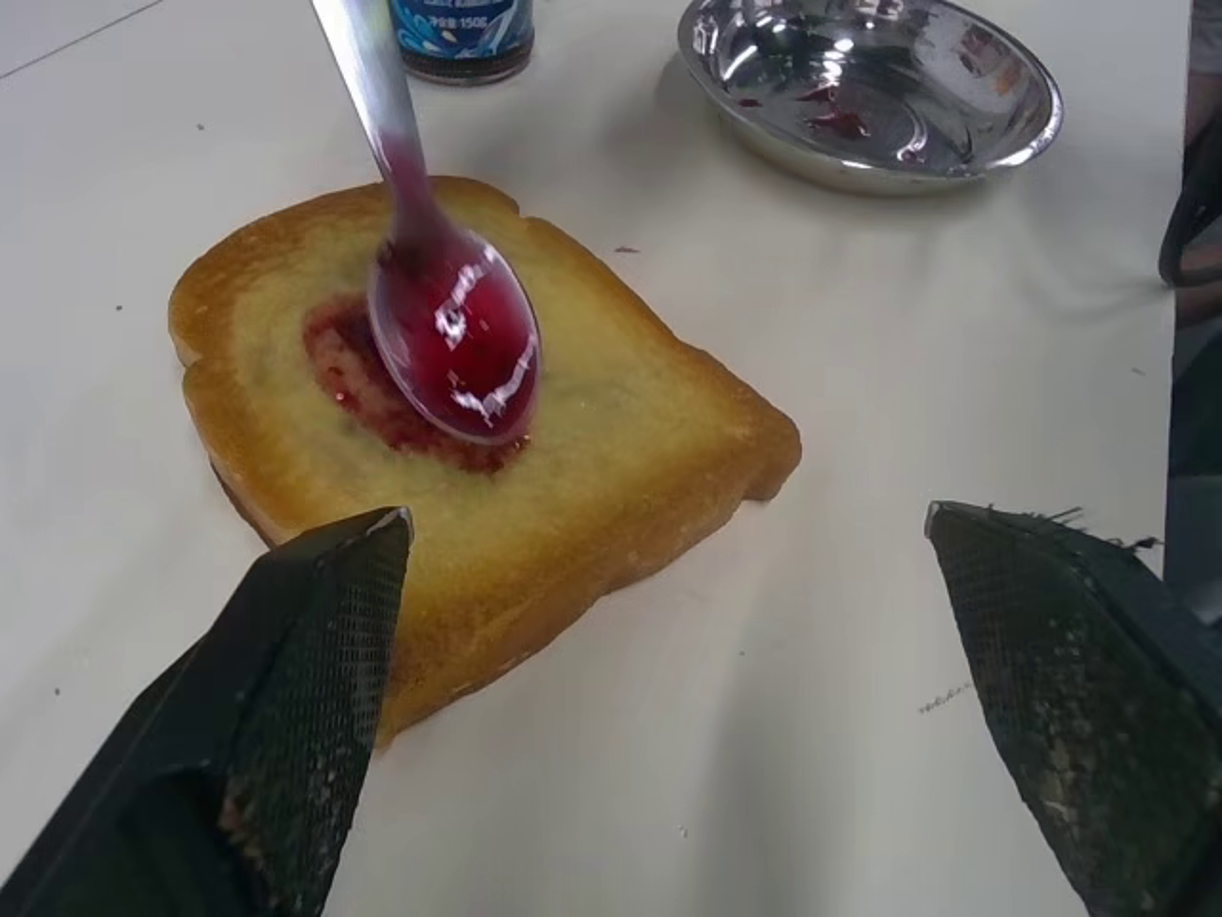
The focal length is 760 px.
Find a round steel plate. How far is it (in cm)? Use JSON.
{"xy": [867, 98], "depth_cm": 29.4}
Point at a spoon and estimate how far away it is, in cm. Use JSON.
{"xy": [434, 287], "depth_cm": 13.9}
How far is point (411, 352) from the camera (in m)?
0.140
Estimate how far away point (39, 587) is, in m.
0.158
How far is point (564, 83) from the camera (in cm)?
29.1
